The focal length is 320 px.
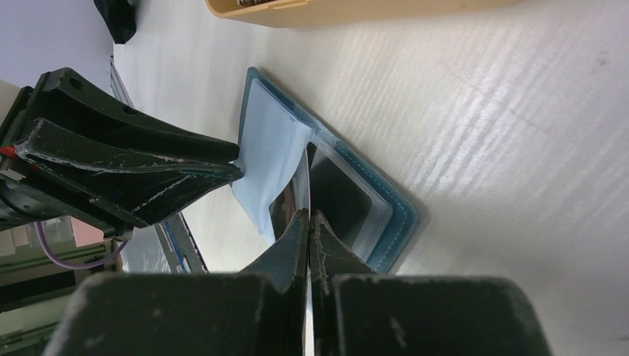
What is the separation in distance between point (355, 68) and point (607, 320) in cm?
13.0

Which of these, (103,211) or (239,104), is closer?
(103,211)

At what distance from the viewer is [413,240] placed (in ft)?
0.457

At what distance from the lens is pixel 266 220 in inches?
8.78

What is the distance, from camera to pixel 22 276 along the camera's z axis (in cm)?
431.3

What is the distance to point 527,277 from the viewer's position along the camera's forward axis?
0.106 meters

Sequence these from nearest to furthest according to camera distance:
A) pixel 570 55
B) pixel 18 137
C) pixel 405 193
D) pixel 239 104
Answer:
pixel 570 55 < pixel 405 193 < pixel 18 137 < pixel 239 104

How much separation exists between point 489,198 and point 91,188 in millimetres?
213

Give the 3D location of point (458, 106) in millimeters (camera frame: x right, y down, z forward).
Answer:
(54, -27, 118)

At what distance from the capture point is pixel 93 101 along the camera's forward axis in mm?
201

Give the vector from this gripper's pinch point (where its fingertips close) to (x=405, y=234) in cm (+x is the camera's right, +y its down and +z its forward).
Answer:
(4.1, 0.7, -1.3)

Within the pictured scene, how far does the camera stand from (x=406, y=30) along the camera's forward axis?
132 mm

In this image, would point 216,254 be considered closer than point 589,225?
No

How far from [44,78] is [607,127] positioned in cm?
26.6

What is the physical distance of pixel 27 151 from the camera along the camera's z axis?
0.160 meters

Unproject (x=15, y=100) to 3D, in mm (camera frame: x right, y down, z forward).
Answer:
(-173, -46, 185)

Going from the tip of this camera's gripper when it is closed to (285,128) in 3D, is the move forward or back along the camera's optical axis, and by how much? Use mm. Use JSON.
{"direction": "forward", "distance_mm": 39}

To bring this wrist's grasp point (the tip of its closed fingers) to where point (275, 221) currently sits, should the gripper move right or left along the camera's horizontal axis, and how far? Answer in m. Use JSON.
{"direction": "left", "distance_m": 0.023}

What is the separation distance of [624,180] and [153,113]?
51.5 cm

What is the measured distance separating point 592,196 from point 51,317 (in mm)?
5779

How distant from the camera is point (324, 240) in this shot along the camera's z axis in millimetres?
102

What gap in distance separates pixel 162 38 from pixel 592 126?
17.40 inches

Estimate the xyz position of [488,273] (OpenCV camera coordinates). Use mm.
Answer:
(64, 34, 116)

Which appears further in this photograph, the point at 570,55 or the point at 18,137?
the point at 18,137

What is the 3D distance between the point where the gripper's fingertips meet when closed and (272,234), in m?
0.076

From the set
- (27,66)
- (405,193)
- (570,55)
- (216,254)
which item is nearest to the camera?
(570,55)

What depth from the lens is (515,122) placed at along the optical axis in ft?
0.340
